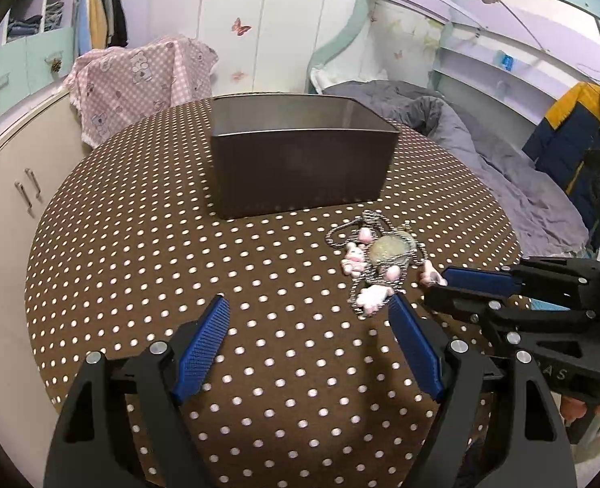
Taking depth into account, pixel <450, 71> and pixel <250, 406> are 230 centimetres apart.
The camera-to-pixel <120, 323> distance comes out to 11 centimetres.
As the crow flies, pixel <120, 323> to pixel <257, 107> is 21 centimetres.
